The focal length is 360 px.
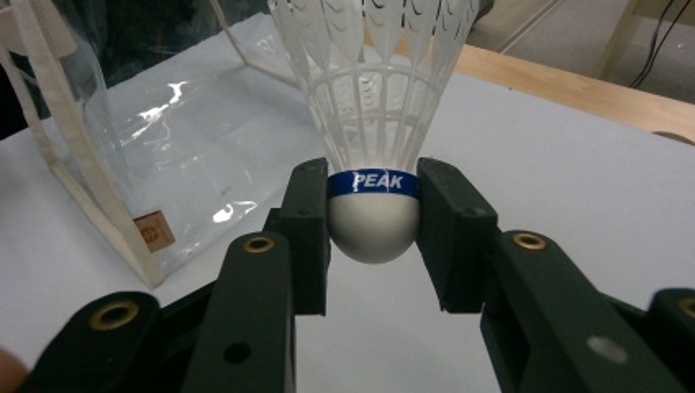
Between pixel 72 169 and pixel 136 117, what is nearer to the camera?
pixel 72 169

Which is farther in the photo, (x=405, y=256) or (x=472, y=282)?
(x=405, y=256)

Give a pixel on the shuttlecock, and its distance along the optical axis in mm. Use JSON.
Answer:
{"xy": [376, 123], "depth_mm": 97}

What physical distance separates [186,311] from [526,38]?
2.18m

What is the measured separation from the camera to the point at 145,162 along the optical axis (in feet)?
1.14

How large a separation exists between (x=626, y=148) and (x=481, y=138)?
0.12 m

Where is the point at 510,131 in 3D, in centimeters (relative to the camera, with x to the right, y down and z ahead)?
(15.3, -6.0, 33.2)

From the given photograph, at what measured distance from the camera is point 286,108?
38.3 cm

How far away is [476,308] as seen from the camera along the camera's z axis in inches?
3.30

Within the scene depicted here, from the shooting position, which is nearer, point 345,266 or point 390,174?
point 390,174

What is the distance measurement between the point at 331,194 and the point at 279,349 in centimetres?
5.5

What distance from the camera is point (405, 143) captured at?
101mm

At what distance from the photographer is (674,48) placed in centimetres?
164.8

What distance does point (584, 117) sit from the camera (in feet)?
1.11

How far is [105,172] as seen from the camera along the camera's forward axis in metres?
0.20

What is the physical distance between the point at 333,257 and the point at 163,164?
202 mm

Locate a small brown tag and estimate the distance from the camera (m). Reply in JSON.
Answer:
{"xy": [153, 231], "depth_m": 0.237}

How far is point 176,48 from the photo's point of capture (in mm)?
512

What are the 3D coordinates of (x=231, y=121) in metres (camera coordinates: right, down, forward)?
(-0.121, -0.078, 0.376)

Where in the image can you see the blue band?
[374,182]
